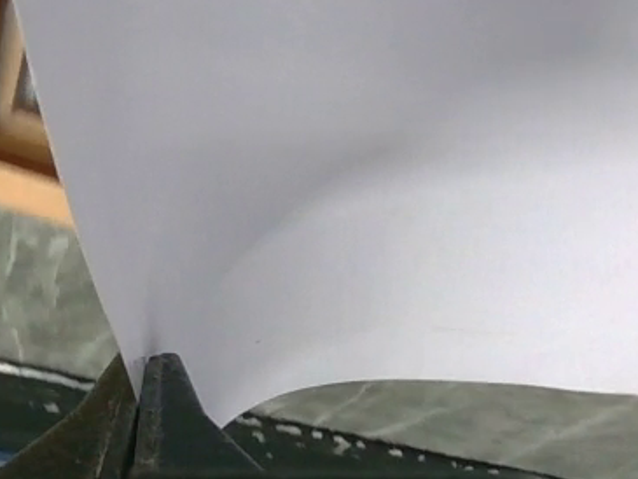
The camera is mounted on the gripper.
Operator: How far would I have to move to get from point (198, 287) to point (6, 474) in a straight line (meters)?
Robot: 0.106 m.
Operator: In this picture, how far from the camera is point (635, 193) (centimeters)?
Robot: 19.8 cm.
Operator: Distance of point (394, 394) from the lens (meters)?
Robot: 0.272 m.
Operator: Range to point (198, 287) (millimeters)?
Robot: 182 mm.
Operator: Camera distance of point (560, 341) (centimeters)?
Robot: 22.4 cm.
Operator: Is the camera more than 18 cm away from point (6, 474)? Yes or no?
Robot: No.
